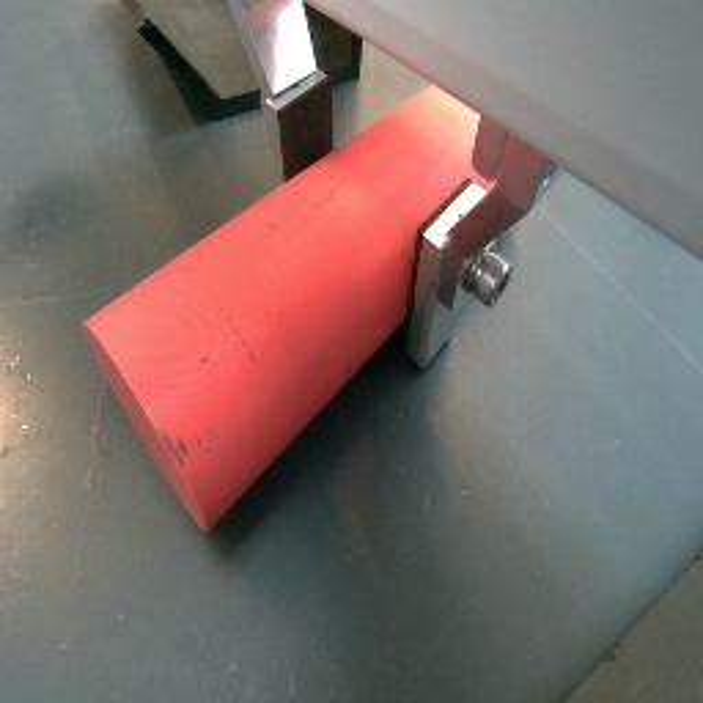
The distance between the lens and the spot at pixel <303, 243> is 0.10 metres.
Between the spot at pixel <361, 377> and the spot at pixel <122, 564>, the lens is nearest to the spot at pixel <122, 564>.
Seen from the camera, the spot at pixel <207, 457> lies at a depth of 0.09 metres.
The direct distance between the spot at pixel <207, 457> and the spot at pixel <361, 377> works out to 0.06 metres.
The camera is separated from the spot at pixel <20, 632> by 0.10 metres.
From the spot at pixel <306, 297> to the spot at pixel <344, 621> it is 0.06 metres.
The z-distance from the camera to the spot at pixel <344, 621> is 0.10 metres.
The spot at pixel <303, 243> and the spot at pixel <20, 632> sit about 0.09 metres from each other.
